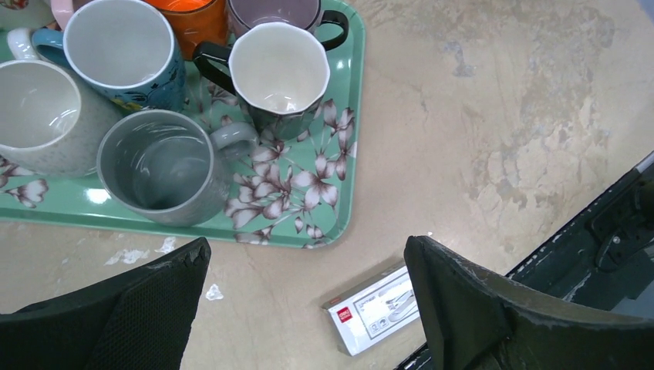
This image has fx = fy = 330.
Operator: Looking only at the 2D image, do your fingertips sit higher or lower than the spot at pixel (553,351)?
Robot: The fingertips are higher in the 2D image.
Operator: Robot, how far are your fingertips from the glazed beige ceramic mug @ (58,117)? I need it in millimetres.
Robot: 304 mm.
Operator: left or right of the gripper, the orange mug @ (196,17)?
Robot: left
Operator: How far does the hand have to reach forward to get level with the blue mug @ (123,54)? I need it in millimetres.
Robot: 198 mm in the pointing direction.
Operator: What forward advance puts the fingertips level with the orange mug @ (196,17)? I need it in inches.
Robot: 9.5 in in the pointing direction.
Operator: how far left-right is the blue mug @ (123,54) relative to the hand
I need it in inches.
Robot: Roughly 6.8 in to the left.
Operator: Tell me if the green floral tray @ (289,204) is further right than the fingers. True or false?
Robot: false
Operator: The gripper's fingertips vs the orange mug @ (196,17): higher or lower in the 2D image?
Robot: In the 2D image, the gripper's fingertips appear lower than the orange mug @ (196,17).
